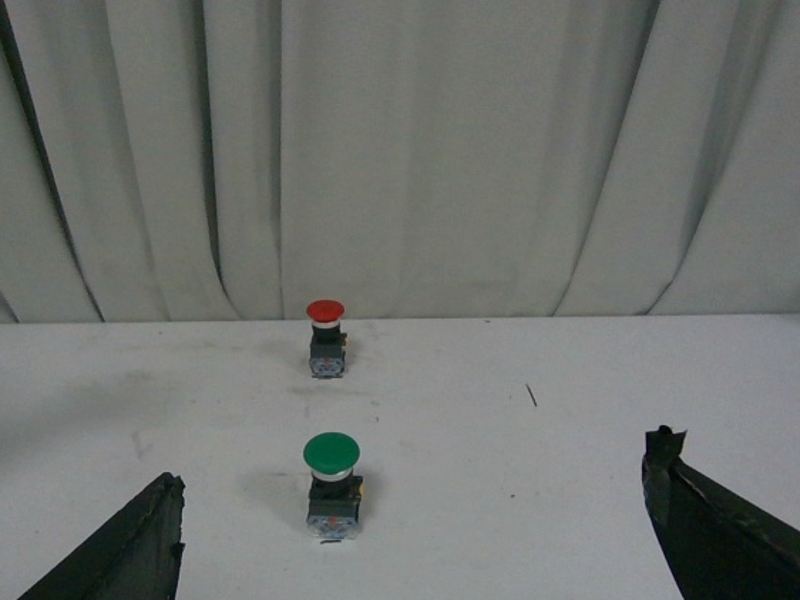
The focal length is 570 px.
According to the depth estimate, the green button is 383 millimetres from the camera.
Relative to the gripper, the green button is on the left.
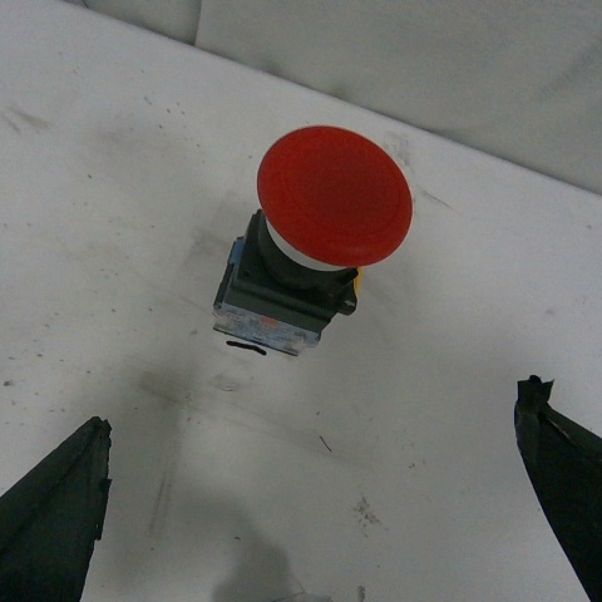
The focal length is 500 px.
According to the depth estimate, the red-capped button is 115 millimetres from the camera.
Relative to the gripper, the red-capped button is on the right.
